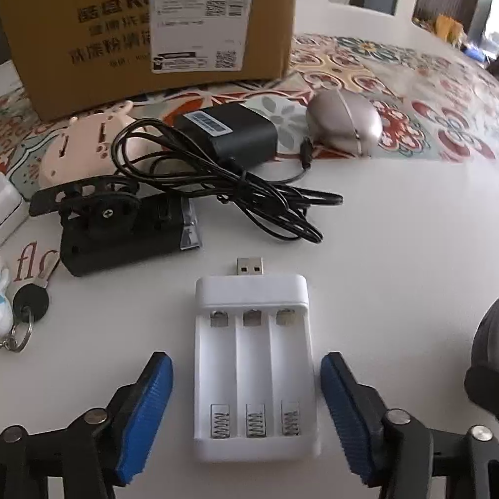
If you walked around to the far side and faced the camera, would the white three-slot battery charger be on your left or right relative to the pink gadget?
left

With 12 o'clock as straight ahead, which is closer to the direction of the pink gadget for a viewer in front of the camera looking back at it: 9 o'clock or 3 o'clock?
3 o'clock

